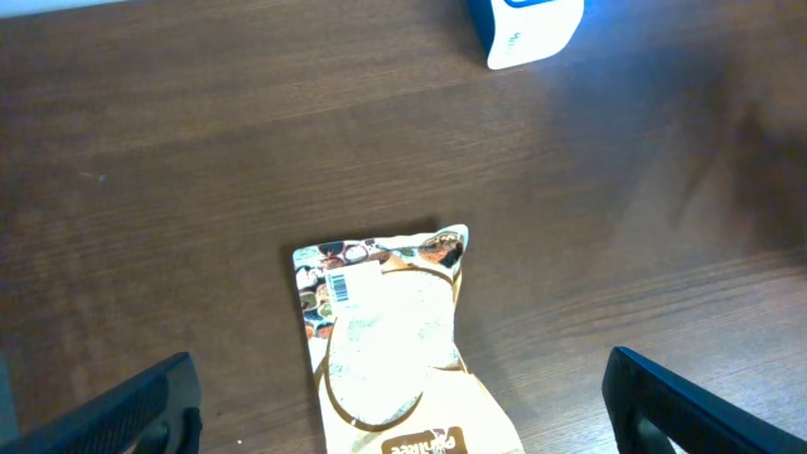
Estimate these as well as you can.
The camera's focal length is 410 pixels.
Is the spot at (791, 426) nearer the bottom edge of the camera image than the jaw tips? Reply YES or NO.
YES.
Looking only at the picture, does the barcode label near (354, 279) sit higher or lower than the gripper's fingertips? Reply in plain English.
In the picture, the barcode label near (354, 279) appears higher than the gripper's fingertips.
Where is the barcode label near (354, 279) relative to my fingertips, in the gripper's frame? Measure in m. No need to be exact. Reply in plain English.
The fingertips will meet the barcode label near (354, 279) after a gripper-frame move of 0.04 metres left, 0.13 metres down and 0.23 metres forward.
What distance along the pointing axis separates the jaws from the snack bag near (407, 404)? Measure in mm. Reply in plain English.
The approach depth from the fingertips to the snack bag near (407, 404) is about 171 millimetres.
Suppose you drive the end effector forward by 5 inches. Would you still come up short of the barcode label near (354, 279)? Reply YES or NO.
YES
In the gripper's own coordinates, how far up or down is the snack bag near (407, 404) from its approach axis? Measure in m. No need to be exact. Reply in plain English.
The TCP, moving up or down in the gripper frame to center on the snack bag near (407, 404), needs to go 0.21 metres down.
